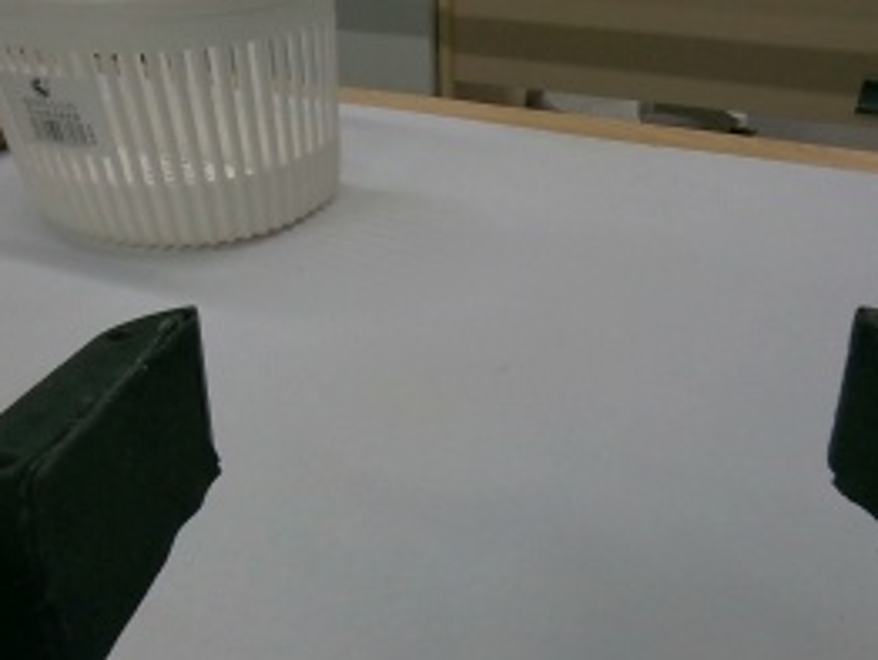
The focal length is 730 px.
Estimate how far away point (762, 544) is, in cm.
17.5
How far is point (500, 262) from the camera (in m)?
0.293
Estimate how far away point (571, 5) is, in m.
1.367
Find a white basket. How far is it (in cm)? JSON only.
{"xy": [155, 51], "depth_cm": 25.5}
